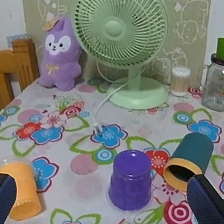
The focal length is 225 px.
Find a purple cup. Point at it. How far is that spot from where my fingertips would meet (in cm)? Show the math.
Where the fingertips would meet: pixel (102, 176), depth: about 12.9 cm
Purple cup: pixel (129, 179), depth: about 28.6 cm
Forward = object depth - fingertip depth = 28.6 - 12.9 = 15.7 cm
Right of the fingertips: about 3.7 cm
Down from the fingertips: about 5.0 cm
Total distance = sqrt(forward^2 + right^2 + down^2) = sqrt(15.7^2 + 3.7^2 + 5.0^2) = 16.9 cm
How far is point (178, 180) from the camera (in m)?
0.36
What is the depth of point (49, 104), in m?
0.61
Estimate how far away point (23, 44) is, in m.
0.70
